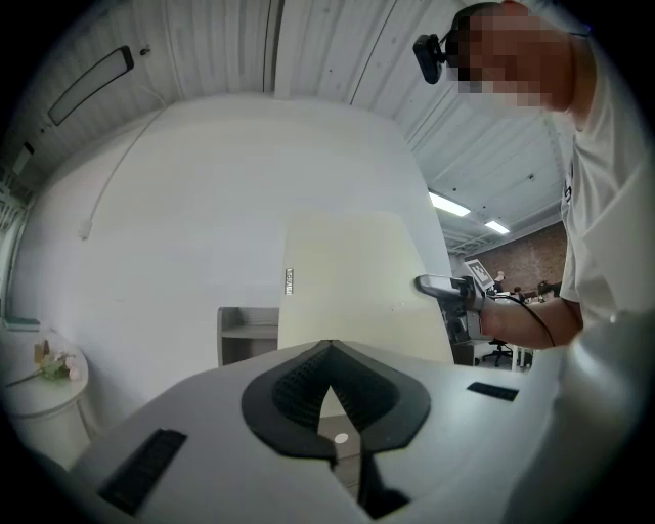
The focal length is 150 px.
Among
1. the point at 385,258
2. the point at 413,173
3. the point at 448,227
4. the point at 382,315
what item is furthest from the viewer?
the point at 448,227

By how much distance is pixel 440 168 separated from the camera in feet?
5.240

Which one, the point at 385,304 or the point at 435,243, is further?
the point at 435,243

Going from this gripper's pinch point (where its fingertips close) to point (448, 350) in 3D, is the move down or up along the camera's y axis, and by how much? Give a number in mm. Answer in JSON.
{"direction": "down", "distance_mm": 83}

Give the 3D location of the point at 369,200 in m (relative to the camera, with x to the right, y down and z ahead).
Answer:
(0.192, -0.280, 0.670)

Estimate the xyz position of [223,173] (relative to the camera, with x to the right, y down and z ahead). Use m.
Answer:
(-0.448, -0.377, 0.538)

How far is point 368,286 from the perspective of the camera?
22.7 centimetres

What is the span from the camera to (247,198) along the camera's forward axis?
53.3cm

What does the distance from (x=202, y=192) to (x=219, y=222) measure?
0.181 meters

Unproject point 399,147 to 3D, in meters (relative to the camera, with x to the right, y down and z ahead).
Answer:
(0.516, -0.817, 0.909)

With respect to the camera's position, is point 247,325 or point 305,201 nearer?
point 247,325

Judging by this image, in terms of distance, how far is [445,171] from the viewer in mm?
1351

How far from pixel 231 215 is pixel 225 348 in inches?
17.32

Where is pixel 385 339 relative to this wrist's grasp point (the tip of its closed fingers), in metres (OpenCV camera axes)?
(0.070, 0.053, 0.080)

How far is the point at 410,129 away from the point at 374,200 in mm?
1328

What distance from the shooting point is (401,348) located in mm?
184

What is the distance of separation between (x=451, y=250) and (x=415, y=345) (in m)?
5.239

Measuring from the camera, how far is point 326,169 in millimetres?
664

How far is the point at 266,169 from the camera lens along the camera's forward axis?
0.590 meters

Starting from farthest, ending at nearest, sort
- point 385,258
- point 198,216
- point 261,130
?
point 261,130
point 198,216
point 385,258

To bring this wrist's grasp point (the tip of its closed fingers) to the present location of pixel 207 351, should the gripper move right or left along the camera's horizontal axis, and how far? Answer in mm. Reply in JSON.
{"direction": "left", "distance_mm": 384}

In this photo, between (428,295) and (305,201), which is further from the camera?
(305,201)

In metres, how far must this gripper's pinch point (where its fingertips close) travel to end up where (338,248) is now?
0.156

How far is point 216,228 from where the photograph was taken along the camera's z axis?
47.5cm

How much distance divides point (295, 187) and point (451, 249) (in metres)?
5.063

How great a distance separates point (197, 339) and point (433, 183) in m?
2.837

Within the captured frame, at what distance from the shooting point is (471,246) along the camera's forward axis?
3835 mm
